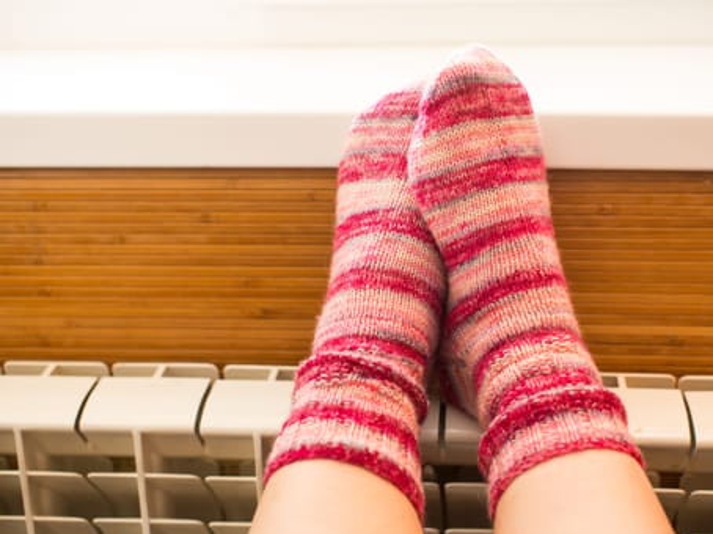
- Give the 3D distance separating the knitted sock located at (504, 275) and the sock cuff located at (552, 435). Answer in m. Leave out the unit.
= 0.157
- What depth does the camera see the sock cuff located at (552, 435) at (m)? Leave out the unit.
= 0.769
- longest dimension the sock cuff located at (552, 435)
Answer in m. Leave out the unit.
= 0.089
